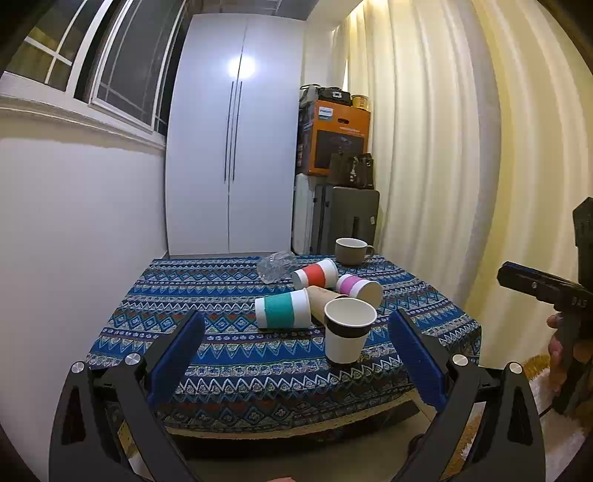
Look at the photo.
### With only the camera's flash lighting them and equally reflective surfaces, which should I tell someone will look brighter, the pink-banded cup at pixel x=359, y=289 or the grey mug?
The pink-banded cup.

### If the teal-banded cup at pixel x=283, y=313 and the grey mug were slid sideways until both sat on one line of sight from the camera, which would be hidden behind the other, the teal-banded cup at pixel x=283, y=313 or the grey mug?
The grey mug.

